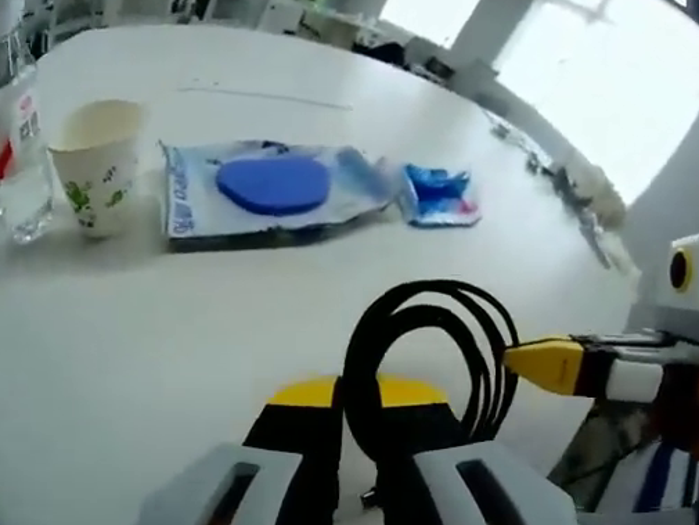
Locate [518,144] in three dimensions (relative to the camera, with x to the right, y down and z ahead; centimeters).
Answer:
(69.9, -47.7, 99.7)

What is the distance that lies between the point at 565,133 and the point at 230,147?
8.074 feet

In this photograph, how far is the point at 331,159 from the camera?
11.97 inches

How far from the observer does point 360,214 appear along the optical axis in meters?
0.258

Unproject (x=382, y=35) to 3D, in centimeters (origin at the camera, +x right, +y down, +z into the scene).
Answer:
(34.6, -230.0, 232.2)

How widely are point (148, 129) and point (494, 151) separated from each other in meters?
0.795

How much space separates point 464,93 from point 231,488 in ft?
7.491

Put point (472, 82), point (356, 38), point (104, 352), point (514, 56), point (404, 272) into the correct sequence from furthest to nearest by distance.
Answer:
point (356, 38)
point (514, 56)
point (472, 82)
point (404, 272)
point (104, 352)

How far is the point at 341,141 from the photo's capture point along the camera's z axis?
1.199 feet

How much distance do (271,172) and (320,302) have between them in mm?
130

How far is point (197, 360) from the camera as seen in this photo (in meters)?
0.146

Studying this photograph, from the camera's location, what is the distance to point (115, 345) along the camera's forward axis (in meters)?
0.126

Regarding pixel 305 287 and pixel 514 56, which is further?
pixel 514 56

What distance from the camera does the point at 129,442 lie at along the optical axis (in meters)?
0.099

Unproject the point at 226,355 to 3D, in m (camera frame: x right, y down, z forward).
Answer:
(-0.072, 0.055, 0.156)

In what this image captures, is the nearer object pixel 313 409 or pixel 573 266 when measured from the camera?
pixel 313 409

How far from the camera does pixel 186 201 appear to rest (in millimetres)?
193

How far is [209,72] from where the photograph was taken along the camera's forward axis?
0.376 m

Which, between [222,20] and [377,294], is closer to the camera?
[377,294]

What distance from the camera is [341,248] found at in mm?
245

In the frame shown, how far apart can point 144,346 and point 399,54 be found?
2.721m

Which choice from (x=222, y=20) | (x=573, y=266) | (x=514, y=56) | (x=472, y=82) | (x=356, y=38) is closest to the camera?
(x=573, y=266)

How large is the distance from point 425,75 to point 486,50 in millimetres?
847
